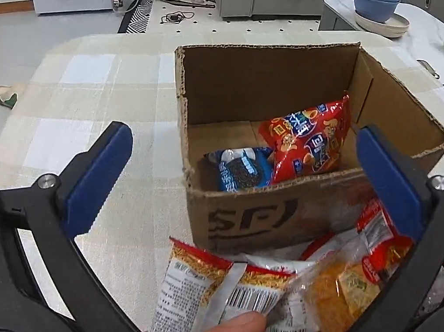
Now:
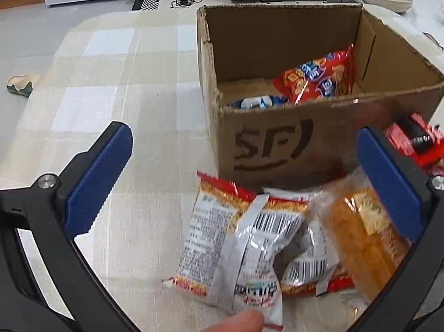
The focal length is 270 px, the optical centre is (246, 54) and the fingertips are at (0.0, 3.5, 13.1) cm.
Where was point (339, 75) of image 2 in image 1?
[331, 130]
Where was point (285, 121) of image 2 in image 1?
[266, 202]
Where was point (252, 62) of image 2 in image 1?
[236, 105]
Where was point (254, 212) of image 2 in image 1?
[229, 287]
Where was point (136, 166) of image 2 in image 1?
[109, 215]
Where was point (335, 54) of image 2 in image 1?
[328, 106]
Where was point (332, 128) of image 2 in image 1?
[320, 202]
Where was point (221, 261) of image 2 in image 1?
[194, 330]
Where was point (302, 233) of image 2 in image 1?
[281, 304]
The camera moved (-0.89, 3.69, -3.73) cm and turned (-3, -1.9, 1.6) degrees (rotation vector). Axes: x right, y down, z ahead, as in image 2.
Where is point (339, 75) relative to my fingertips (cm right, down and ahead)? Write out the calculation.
In image 1: (331, 130)
Lens distortion: too large to triangulate
Estimated depth ≈ 29.7 cm
Right of the camera ≈ 10.6 cm
Down from the camera ≈ 2.4 cm
Offset = (right, down, depth) - fingertips = (10.6, 2.4, 29.7) - (0.0, 3.5, 13.1) = (10.6, -1.1, 16.6) cm
Would closing now pinch that exact spot? no
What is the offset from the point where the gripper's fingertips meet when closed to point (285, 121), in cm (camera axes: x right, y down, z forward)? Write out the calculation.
In image 1: (266, 202)
Lens distortion: too large to triangulate
Estimated depth ≈ 20.0 cm
Right of the camera ≈ 3.0 cm
Down from the camera ≈ 5.1 cm
Offset = (right, down, depth) - fingertips = (3.0, 5.1, 20.0) - (0.0, 3.5, 13.1) = (3.0, 1.6, 6.9) cm
Would closing now pinch that exact spot? no
